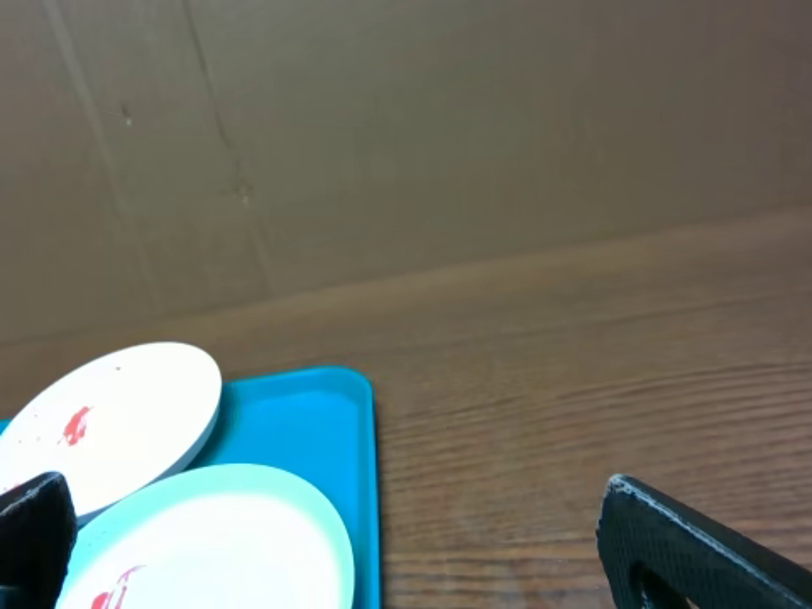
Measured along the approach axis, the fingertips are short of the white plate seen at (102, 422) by 11.9 in.
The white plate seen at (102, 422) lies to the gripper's left.
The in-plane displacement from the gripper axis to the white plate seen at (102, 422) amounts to 7.7 in left and 8.2 in down.
